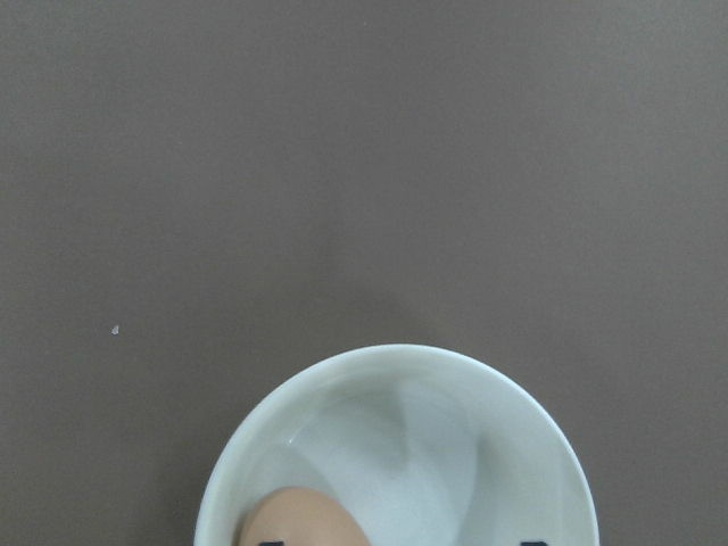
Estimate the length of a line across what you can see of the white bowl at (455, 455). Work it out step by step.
True size: about 10.3 cm
Opposite edges: (226, 445), (570, 445)
Size in the image = 570 - 226 = 344 px
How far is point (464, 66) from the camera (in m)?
0.23
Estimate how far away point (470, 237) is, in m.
0.22
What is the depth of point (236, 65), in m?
0.22
